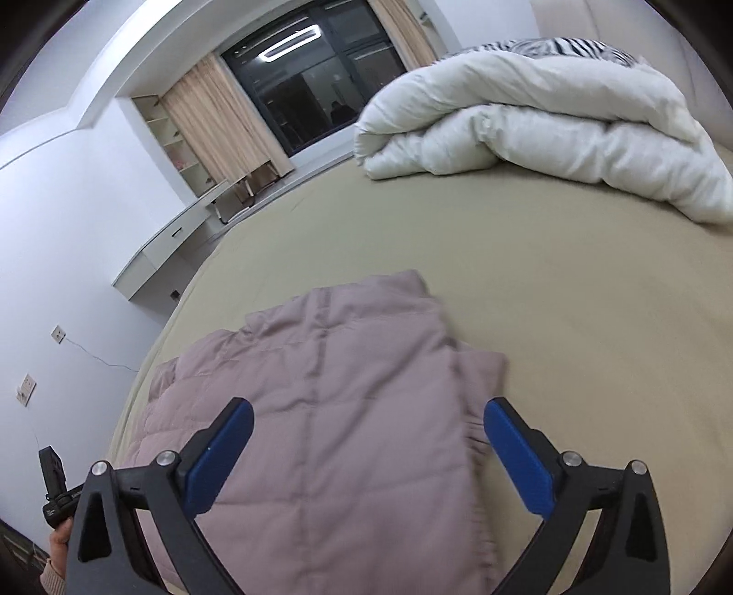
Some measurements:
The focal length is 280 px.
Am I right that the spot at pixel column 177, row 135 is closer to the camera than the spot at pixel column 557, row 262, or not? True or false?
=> false
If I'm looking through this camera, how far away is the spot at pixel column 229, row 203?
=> 230 cm
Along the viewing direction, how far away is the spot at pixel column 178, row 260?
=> 214 cm
